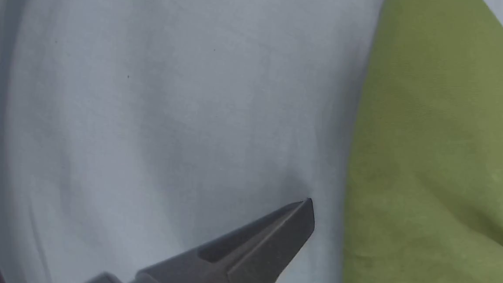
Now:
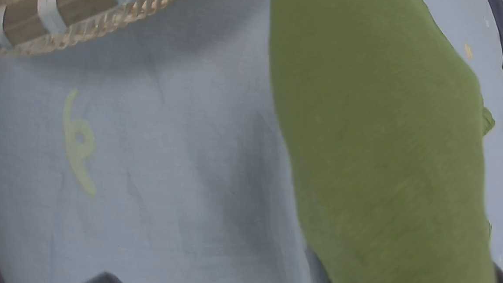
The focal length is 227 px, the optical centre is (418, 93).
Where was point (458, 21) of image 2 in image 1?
out of view
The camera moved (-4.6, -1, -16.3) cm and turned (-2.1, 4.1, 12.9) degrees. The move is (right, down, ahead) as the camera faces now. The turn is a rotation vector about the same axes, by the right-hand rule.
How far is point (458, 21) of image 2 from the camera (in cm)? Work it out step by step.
Same point in image 1: out of view, so can't triangulate
Estimated depth: about 44.6 cm
